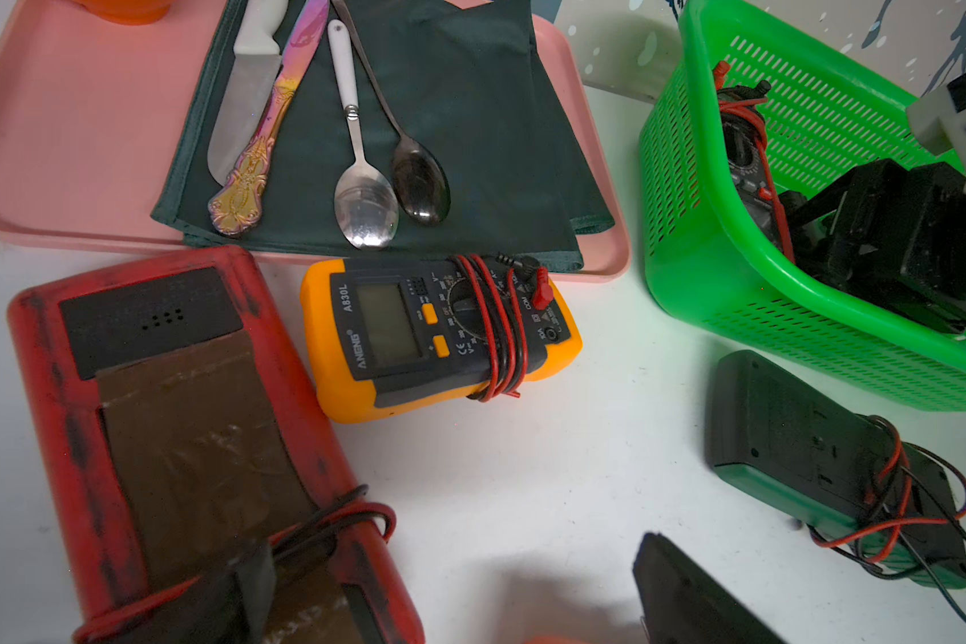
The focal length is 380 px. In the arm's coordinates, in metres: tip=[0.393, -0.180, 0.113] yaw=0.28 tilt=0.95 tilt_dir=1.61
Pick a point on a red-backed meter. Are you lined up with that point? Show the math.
Red-backed meter: at (181, 443)
Where the gripper would land if it went straight down: (391, 541)
Offset right in the picture ≈ -0.084 m
Offset up in the picture ≈ 0.031 m
Picture right, in the arm's axes = (cos(yaw), sin(yaw)) = (cos(0.28), sin(0.28)) = (0.961, 0.276)
Picture up, in the arm's axes = (-sin(yaw), cos(yaw)) = (-0.276, 0.961)
Move = offset right * picture right + offset up * picture up = -0.084 * (0.961, 0.276) + 0.031 * (-0.276, 0.961) = (-0.089, 0.007) m
Target = tip + move = (0.393, -0.180) + (-0.089, 0.007) = (0.304, -0.173) m
Length of the move = sqrt((-0.089)^2 + 0.007^2) = 0.089 m
Lined up (within 0.02 m)? 0.089 >= 0.02, so no
